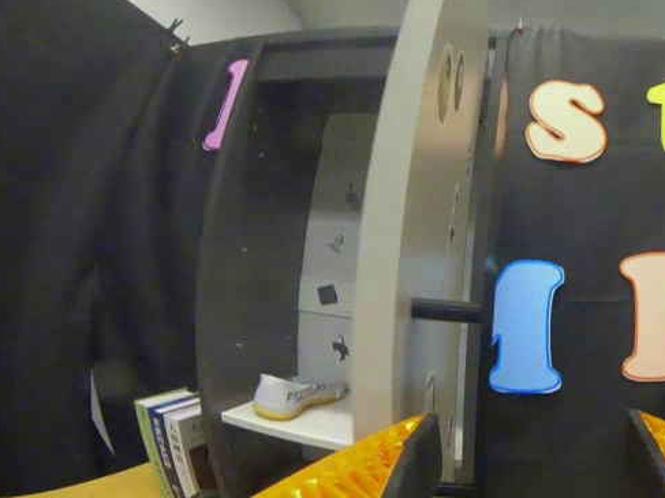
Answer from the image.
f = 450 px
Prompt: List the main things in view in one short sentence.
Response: There is an open cabinet with a shoe inside, some books, colourful letter cutouts, black curtains and orange gripper fingers.

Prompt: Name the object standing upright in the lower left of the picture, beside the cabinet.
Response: A row of books

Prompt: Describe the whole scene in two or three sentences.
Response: A tall, dark-framed cabinet stands with its pale door open, and a white shoe with a yellowish sole rests on a white shelf inside. Black fabric hangs on both sides with colourful letter cutouts attached, and some books stand at the lower left. Orange gripper fingers show along the bottom and right edges.

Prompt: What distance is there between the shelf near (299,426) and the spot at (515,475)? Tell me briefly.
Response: Just about 501 mm.

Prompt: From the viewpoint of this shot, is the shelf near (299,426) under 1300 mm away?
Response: yes

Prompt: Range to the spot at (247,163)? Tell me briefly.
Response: I'd say 676 mm.

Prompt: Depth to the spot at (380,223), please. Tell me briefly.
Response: Maybe 151 mm.

